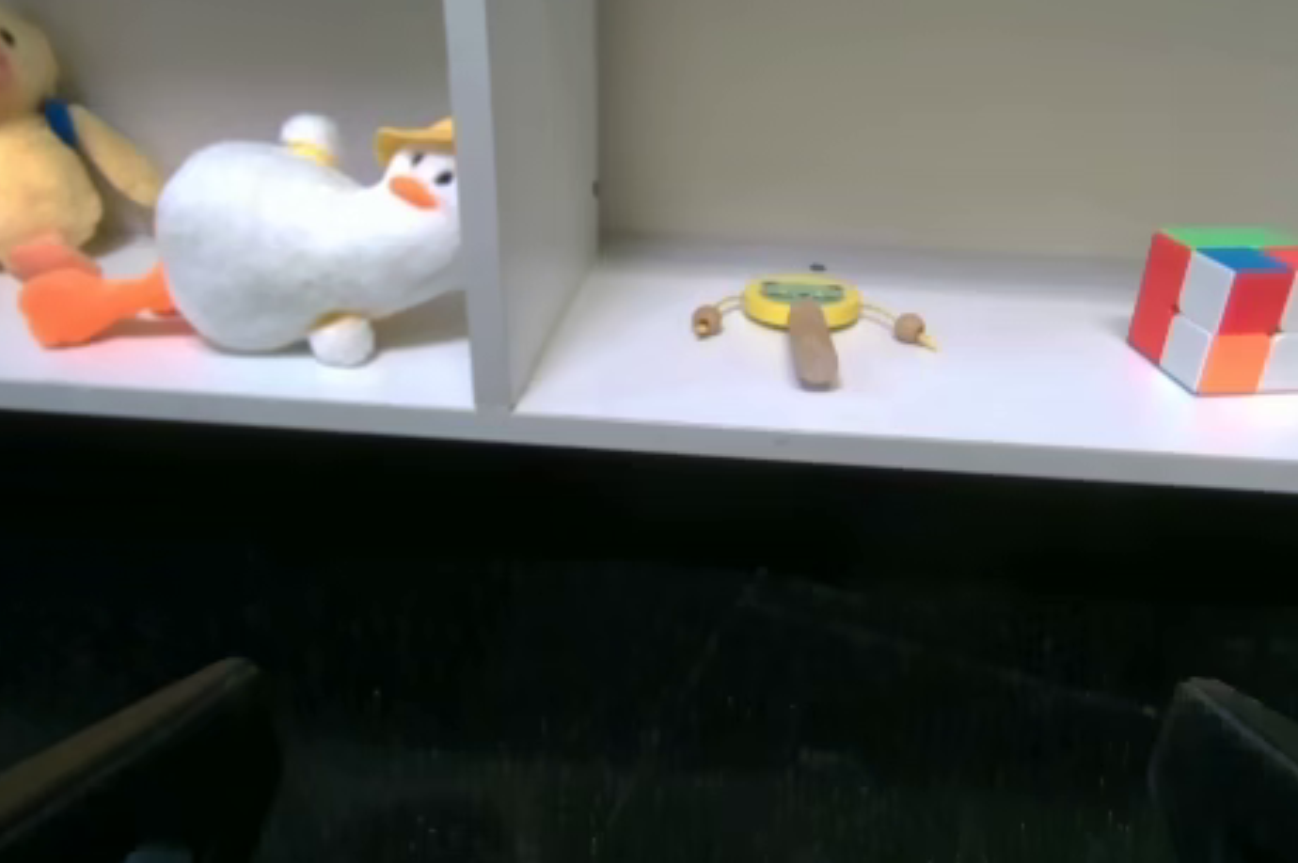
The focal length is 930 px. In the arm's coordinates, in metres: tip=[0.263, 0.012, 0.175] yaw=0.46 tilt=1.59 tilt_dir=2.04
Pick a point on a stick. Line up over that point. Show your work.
Stick: pixel (811, 317)
Where the gripper would land: below the picture
Error right in the picture: about 0.033 m
Error up in the picture: about 0.273 m
Picture right, in the arm's axes = (cos(yaw), sin(yaw)) = (cos(0.46), sin(0.46)) = (0.896, 0.444)
Picture up, in the arm's axes = (-sin(yaw), cos(yaw)) = (-0.444, 0.896)
Move = error right * picture right + error up * picture up = 0.033 * (0.896, 0.444) + 0.273 * (-0.444, 0.896) = (-0.092, 0.259) m
New position = tip + move = (0.263, 0.012) + (-0.092, 0.259) = (0.171, 0.271) m
Length of the move = sqrt((-0.092)^2 + 0.259^2) = 0.275 m
Lined up to begin with (within 0.02 m)? 0.275 >= 0.02, so no
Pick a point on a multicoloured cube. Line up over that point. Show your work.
Multicoloured cube: pixel (1234, 308)
Where the gripper would land: below the picture
Error right in the picture: about 0.182 m
Error up in the picture: about 0.240 m
Picture right, in the arm's axes = (cos(yaw), sin(yaw)) = (cos(0.46), sin(0.46)) = (0.896, 0.444)
Picture up, in the arm's axes = (-sin(yaw), cos(yaw)) = (-0.444, 0.896)
Move = error right * picture right + error up * picture up = 0.182 * (0.896, 0.444) + 0.240 * (-0.444, 0.896) = (0.057, 0.296) m
New position = tip + move = (0.263, 0.012) + (0.057, 0.296) = (0.320, 0.308) m
Length of the move = sqrt(0.057^2 + 0.296^2) = 0.301 m
Lined up to begin with (within 0.02 m)? 0.301 >= 0.02, so no
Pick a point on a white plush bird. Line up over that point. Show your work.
White plush bird: pixel (283, 243)
Where the gripper would land: below the picture
Error right in the picture: about -0.153 m
Error up in the picture: about 0.227 m
Picture right, in the arm's axes = (cos(yaw), sin(yaw)) = (cos(0.46), sin(0.46)) = (0.896, 0.444)
Picture up, in the arm's axes = (-sin(yaw), cos(yaw)) = (-0.444, 0.896)
Move = error right * picture right + error up * picture up = -0.153 * (0.896, 0.444) + 0.227 * (-0.444, 0.896) = (-0.238, 0.135) m
New position = tip + move = (0.263, 0.012) + (-0.238, 0.135) = (0.025, 0.147) m
Length of the move = sqrt((-0.238)^2 + 0.135^2) = 0.274 m
Lined up to begin with (within 0.02 m)? 0.274 >= 0.02, so no
